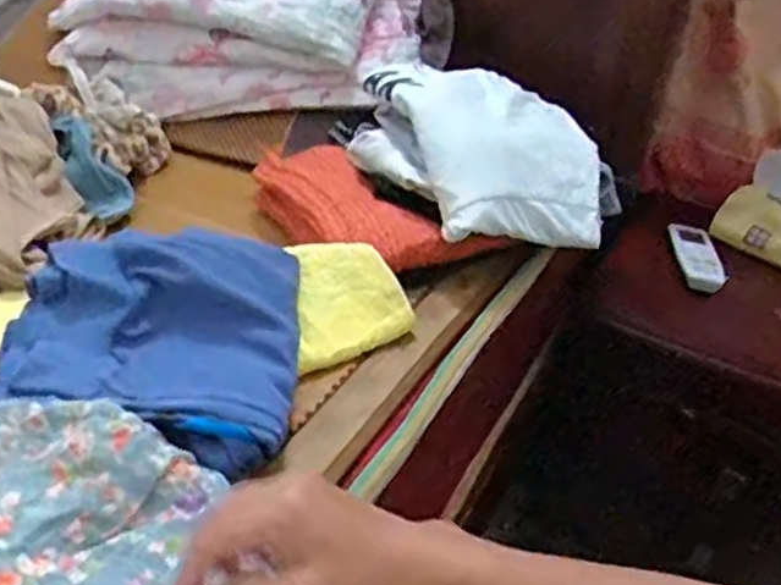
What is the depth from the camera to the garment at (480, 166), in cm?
88.4
